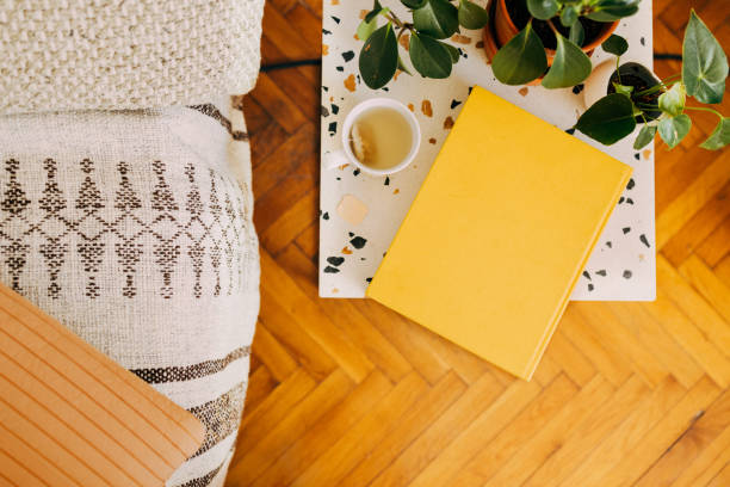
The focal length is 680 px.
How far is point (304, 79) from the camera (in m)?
1.02
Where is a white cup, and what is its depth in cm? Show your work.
Pixel: (347, 129)
Edges: (325, 161), (415, 118)
Span in pixels = sqrt((415 - 325)**2 + (161 - 118)**2) = 100 px
Actual span ~ 11.3 cm
Distance from the camera = focal length * actual span / span in pixels = 680 * 11.3 / 100 = 76.8 cm
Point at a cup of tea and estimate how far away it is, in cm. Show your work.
Pixel: (377, 137)
Edges: (325, 161), (416, 121)
Span in pixels = sqrt((416 - 325)**2 + (161 - 121)**2) = 99 px
Actual span ~ 11.6 cm
Distance from the camera = focal length * actual span / span in pixels = 680 * 11.6 / 99 = 79.7 cm
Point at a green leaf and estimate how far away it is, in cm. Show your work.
Pixel: (703, 62)
Edges: (693, 10), (710, 102)
Span in pixels = sqrt((710 - 693)**2 + (102 - 10)**2) = 94 px
Actual span ~ 8.7 cm
Distance from the camera = focal length * actual span / span in pixels = 680 * 8.7 / 94 = 62.9 cm
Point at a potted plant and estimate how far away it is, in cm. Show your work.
Pixel: (661, 94)
Edges: (581, 131), (727, 65)
Span in pixels = sqrt((727 - 581)**2 + (131 - 65)**2) = 160 px
Actual span ~ 15.7 cm
Distance from the camera = focal length * actual span / span in pixels = 680 * 15.7 / 160 = 66.7 cm
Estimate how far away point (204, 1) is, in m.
0.64
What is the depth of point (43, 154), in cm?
67.9
